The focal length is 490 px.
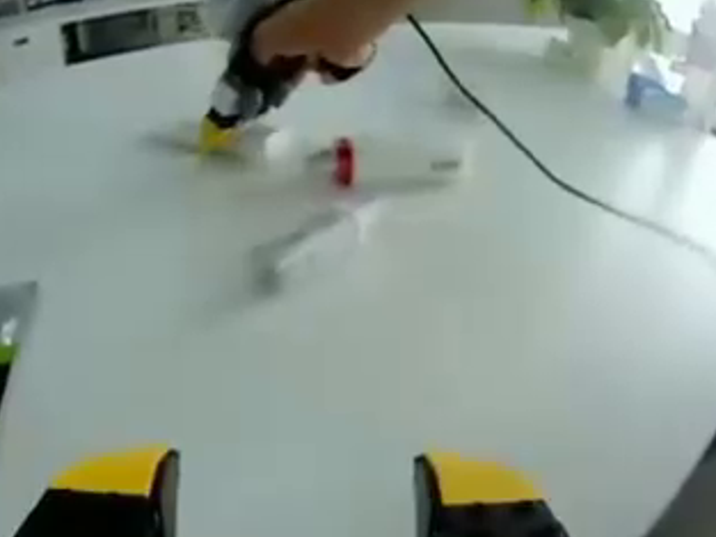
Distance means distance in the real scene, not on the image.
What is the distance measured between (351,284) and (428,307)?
55 millimetres

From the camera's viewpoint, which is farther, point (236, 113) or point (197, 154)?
point (197, 154)

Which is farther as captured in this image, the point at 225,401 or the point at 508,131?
the point at 508,131

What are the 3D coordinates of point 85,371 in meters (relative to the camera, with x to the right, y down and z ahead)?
(-0.157, 0.063, 0.248)

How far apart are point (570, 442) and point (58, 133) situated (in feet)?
2.144

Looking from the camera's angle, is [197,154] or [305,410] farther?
[197,154]

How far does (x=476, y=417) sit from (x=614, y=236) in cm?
25.3

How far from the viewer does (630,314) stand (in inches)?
12.46

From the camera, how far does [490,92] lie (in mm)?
729

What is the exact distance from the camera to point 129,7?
1.976m

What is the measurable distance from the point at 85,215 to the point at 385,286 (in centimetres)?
27.0

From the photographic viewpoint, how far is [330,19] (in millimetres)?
321

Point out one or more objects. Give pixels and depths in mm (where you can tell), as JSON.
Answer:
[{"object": "white tube", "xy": [417, 167], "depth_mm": 443}, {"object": "cable", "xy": [575, 190]}]

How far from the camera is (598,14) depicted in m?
0.861

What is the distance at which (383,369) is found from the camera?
0.888 ft

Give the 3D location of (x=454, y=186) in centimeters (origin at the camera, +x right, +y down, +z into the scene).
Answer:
(9.3, -7.7, 45.2)

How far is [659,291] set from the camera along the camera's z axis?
13.40 inches

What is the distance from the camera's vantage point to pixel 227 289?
31.6 cm
